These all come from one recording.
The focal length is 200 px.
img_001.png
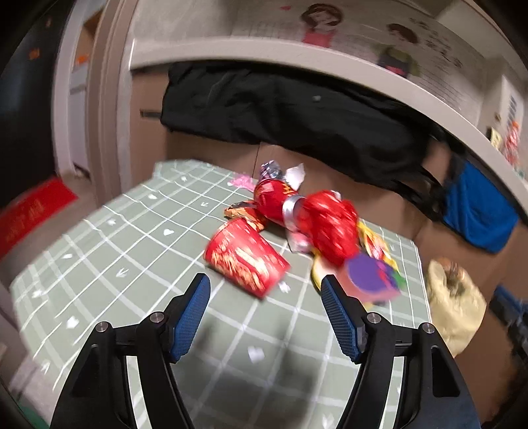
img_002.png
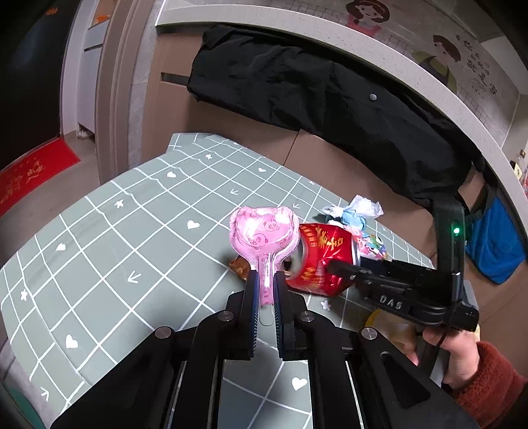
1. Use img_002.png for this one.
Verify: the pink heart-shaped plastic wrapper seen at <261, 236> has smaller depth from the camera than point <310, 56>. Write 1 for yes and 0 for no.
1
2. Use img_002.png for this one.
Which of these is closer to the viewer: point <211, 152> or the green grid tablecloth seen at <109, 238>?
green grid tablecloth seen at <109, 238>
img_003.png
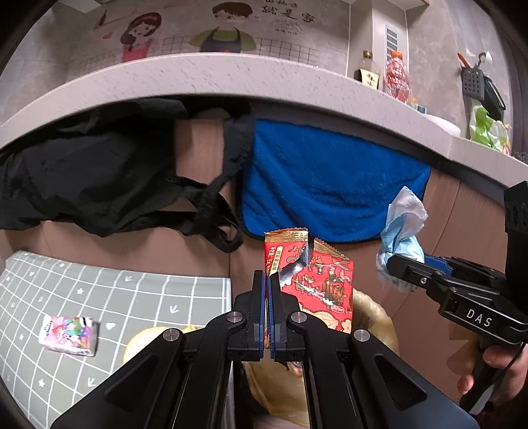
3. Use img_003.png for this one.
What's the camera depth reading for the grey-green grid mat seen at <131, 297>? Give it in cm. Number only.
25
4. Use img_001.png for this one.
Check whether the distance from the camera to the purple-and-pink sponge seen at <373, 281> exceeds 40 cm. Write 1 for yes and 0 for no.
0
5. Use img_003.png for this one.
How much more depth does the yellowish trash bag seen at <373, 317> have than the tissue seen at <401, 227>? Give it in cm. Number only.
14
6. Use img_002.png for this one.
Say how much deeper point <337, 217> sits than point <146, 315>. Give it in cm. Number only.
17
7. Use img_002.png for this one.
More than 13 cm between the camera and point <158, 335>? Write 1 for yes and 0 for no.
0
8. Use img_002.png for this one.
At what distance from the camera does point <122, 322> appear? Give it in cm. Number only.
13
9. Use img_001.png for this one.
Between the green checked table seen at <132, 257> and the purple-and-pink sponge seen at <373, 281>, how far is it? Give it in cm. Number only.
31
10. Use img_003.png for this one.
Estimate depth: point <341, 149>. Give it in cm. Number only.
25
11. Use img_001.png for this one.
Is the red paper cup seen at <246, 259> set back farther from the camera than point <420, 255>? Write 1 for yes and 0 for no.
0
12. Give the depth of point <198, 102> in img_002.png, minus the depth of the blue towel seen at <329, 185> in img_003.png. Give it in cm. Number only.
16
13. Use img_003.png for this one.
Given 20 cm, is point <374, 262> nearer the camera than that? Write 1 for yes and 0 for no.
0
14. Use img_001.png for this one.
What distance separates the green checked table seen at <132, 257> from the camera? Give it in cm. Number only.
22
